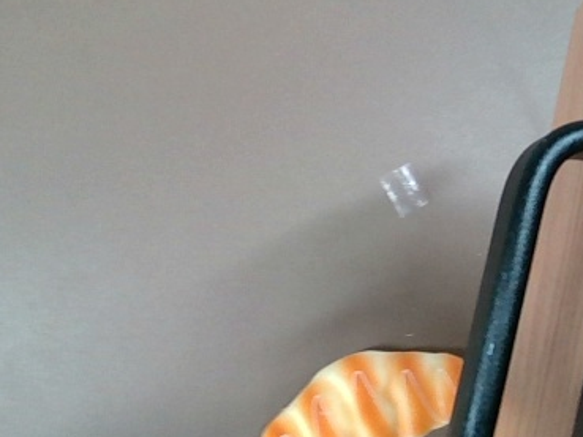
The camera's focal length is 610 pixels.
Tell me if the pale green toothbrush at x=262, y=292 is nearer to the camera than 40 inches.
I can't spot any pale green toothbrush.
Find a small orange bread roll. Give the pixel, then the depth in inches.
x=356, y=417, 14.7 inches
